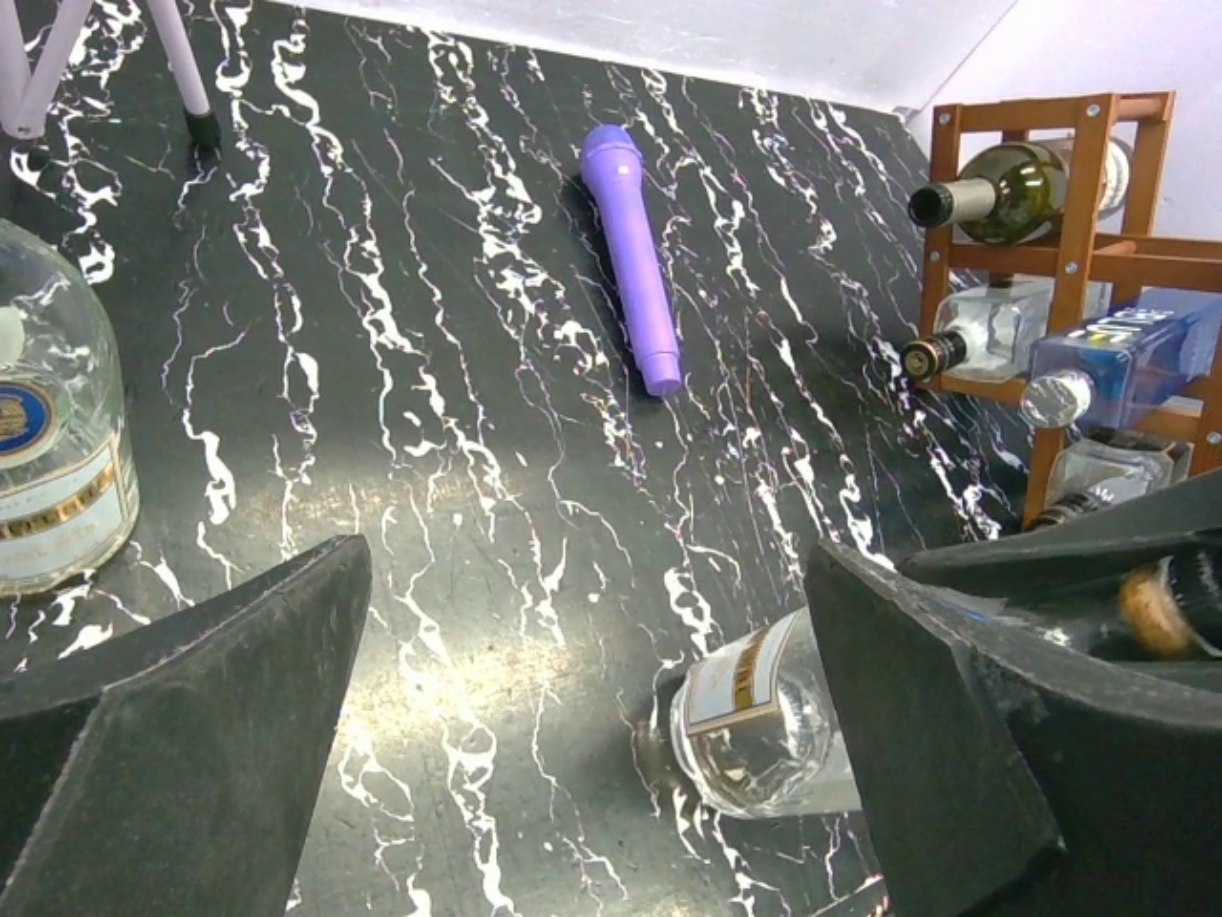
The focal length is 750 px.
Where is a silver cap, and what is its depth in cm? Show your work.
Pixel: (1054, 402)
Edges: (1056, 371), (1056, 426)
Size in the image = 426 - 371 = 55 px
Actual size ≈ 3.5 cm
Distance from the camera = focal length · actual size / size in the image = 750 · 3.5 / 55 = 47.7 cm
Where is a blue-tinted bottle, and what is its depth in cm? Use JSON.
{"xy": [1100, 373], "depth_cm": 46.6}
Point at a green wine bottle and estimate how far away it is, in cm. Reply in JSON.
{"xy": [1007, 195], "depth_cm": 54.0}
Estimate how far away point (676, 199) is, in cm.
65.2
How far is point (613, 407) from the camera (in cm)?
51.0
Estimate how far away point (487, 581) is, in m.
0.41
